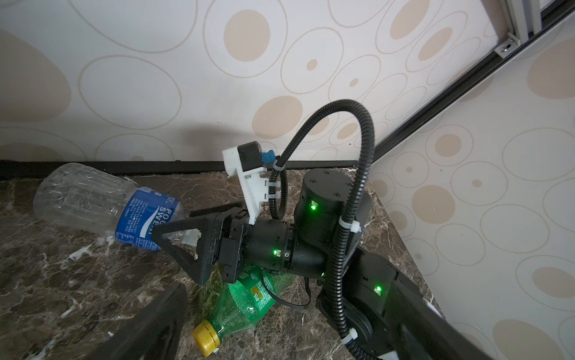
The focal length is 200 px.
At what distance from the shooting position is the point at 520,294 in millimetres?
455

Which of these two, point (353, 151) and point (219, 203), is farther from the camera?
point (353, 151)

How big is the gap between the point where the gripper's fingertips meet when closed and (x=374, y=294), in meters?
0.145

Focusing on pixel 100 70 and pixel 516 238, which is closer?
pixel 100 70

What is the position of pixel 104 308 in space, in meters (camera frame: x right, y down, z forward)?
(-0.194, 0.129, 0.216)

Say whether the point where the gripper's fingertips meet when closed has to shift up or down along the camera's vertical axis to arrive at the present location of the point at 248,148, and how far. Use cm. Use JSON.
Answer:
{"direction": "up", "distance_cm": 8.6}

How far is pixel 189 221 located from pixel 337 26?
299 mm

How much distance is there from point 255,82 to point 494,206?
1.983 ft

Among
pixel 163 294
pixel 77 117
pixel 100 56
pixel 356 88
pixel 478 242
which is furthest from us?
pixel 478 242

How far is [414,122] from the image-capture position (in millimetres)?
582

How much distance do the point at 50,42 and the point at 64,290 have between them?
0.227 meters

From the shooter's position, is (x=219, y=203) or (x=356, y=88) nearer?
(x=219, y=203)

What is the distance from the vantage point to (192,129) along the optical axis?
0.332 metres

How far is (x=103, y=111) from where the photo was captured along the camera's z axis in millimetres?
254

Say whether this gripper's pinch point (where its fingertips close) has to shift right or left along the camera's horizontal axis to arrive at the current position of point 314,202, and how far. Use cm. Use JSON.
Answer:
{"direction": "right", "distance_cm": 2.8}

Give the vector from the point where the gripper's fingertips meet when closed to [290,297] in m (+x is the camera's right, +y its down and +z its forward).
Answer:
(0.009, 0.128, 0.234)

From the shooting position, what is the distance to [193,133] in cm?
34.0

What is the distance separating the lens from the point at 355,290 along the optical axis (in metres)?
0.197

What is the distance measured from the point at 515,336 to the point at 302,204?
0.655 metres

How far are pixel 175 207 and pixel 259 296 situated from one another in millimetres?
144

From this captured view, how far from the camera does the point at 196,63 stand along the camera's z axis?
0.818 feet

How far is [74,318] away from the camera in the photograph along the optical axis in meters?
0.202

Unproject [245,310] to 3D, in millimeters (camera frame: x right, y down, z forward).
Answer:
(-48, 145, 240)

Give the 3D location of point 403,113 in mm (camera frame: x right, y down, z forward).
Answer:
(326, -171, 552)

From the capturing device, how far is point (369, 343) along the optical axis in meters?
0.191

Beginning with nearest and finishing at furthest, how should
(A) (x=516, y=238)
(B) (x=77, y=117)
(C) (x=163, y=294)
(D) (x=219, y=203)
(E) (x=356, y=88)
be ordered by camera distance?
(C) (x=163, y=294) < (B) (x=77, y=117) < (D) (x=219, y=203) < (E) (x=356, y=88) < (A) (x=516, y=238)

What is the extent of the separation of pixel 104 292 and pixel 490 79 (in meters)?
0.801
